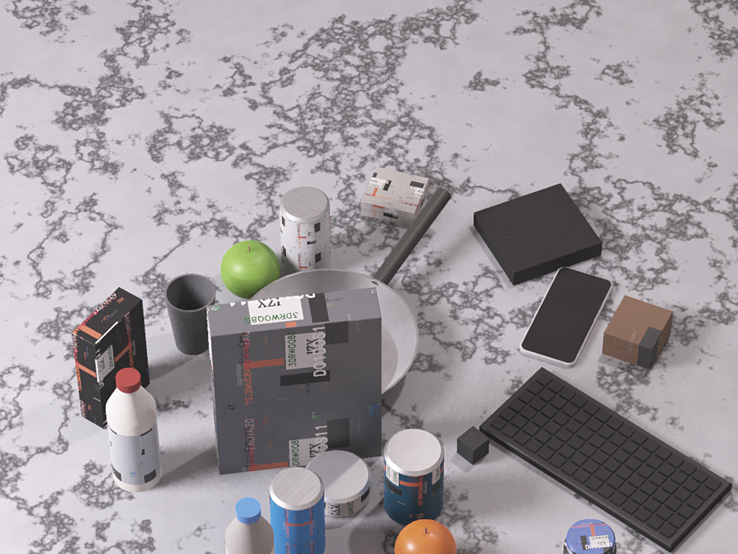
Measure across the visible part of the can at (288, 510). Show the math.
True size ≈ 6.4 cm
Endpoints: (270, 511), (324, 510)
Size in the image = √((324 − 270)² + (511 − 510)²) = 54 px
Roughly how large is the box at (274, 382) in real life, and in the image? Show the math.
True size ≈ 20.9 cm
Endpoints: (211, 390), (381, 371)
Size in the image = √((381 − 211)² + (390 − 371)²) = 171 px
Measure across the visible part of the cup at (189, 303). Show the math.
True size ≈ 10.8 cm
Endpoints: (189, 273), (189, 354)
Size in the image = 354 − 273 = 81 px
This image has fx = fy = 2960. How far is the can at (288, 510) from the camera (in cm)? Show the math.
Depth = focal length × true size ÷ size in the image = 2960 × 6.4 ÷ 54 = 350.8 cm
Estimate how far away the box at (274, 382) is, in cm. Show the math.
Depth = focal length × true size ÷ size in the image = 2960 × 20.9 ÷ 171 = 361.8 cm
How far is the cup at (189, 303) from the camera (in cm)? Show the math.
Depth = focal length × true size ÷ size in the image = 2960 × 10.8 ÷ 81 = 394.7 cm
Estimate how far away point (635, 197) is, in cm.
405.8
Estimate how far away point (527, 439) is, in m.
3.750
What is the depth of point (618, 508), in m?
3.680
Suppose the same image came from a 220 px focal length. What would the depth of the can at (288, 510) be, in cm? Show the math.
Depth = focal length × true size ÷ size in the image = 220 × 6.4 ÷ 54 = 26.1 cm
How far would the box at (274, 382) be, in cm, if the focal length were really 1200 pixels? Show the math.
Depth = focal length × true size ÷ size in the image = 1200 × 20.9 ÷ 171 = 146.7 cm
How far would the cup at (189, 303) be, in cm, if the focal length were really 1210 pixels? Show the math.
Depth = focal length × true size ÷ size in the image = 1210 × 10.8 ÷ 81 = 161.3 cm
